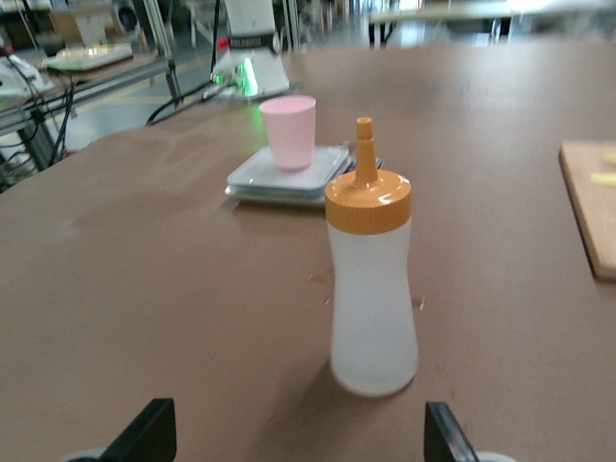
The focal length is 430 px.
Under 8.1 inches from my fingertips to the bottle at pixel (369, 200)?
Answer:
yes
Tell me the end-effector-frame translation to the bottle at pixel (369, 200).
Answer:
1.3 inches to the right, then 3.2 inches up, then 3.5 inches forward
